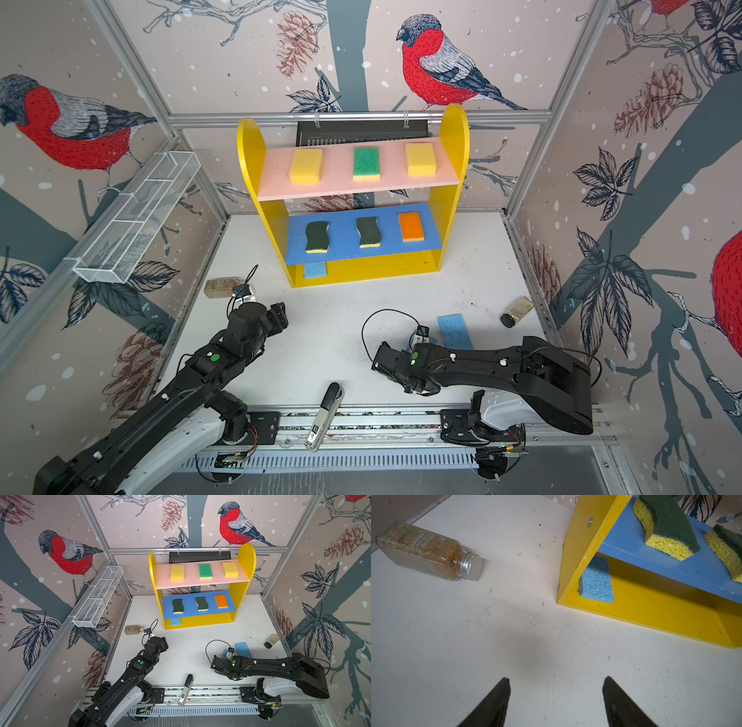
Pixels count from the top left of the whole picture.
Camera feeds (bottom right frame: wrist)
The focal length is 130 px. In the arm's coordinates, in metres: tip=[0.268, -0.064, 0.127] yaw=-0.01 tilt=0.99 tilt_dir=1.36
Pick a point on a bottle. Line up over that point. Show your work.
Bottle: at (425, 551)
Going straight down, the gripper lands at: (531, 684)
Gap right in the image ≈ -0.168 m
Gap up in the image ≈ 0.154 m
Image right, in the arm's axes = (cos(yaw), sin(yaw)) = (cos(-0.01), sin(-0.01)) = (1.000, -0.010)
Image up, in the arm's axes = (-sin(yaw), cos(yaw)) = (0.010, 1.000)
Move = gap right × image right + gap up × image up = -0.168 × (1.000, -0.010) + 0.154 × (0.010, 1.000) = (-0.166, 0.156) m
New position = tip + move = (0.268, -0.064) + (-0.166, 0.156) = (0.102, 0.092) m
Length of the move = √((-0.166)² + 0.156²) = 0.228 m
Lined up already (within 0.02 m)? 0.228 ≥ 0.02, so no
